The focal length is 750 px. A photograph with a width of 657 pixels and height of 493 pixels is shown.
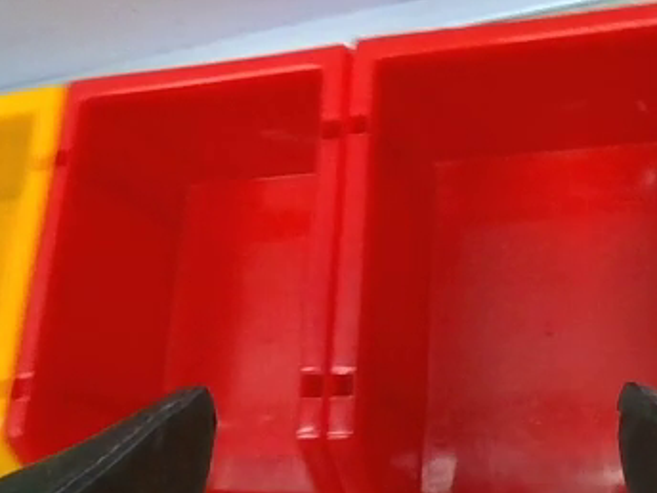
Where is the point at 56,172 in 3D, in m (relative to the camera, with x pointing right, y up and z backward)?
(-0.101, 0.027, -0.300)

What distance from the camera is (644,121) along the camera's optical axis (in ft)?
0.928

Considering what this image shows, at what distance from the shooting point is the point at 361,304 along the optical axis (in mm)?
236

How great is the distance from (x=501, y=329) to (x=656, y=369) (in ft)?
0.202

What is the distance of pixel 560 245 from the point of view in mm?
299

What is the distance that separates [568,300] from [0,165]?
258 mm

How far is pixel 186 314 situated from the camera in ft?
1.146

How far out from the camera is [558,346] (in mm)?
285

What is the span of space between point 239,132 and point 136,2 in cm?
12.2

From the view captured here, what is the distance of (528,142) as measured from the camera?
1.009 feet

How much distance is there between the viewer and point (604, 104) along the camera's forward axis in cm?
27.7

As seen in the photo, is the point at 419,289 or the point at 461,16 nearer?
the point at 419,289

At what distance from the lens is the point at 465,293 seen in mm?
306

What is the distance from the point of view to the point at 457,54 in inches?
10.21

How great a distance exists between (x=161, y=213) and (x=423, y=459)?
160mm

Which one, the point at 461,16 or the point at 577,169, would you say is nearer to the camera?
the point at 577,169

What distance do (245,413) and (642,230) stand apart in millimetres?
182

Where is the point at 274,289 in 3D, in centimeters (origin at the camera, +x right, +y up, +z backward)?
(-2.3, -1.9, -33.8)

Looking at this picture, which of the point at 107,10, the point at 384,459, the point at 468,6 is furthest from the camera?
the point at 107,10

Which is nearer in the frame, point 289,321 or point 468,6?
point 289,321

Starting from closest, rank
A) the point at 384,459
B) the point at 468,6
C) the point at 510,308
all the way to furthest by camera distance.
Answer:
the point at 384,459 < the point at 510,308 < the point at 468,6

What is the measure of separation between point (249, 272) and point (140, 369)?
0.063 m

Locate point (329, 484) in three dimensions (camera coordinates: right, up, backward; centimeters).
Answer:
(0.0, -7.5, -23.3)
